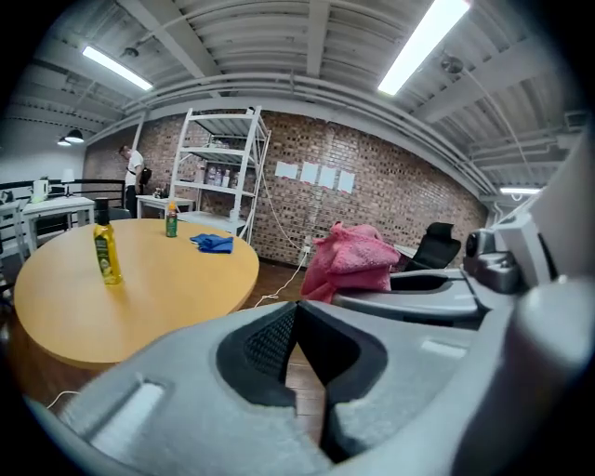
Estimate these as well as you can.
Determine whether the spot at (237,124) is positioned farther from the camera than the spot at (310,149).
(A) Yes
(B) No
B
Compare the depth of the spot at (260,253) and the spot at (293,290). Which is farther?
(A) the spot at (260,253)
(B) the spot at (293,290)
A
Distance from camera to the spot at (307,257): does it exceed 20 feet?
(A) Yes
(B) No
B
What is the direct line distance between the spot at (259,124) and the spot at (307,257)?
(A) 19.0 feet
(B) 13.3 feet
(C) 6.5 feet
(D) 9.3 feet
C
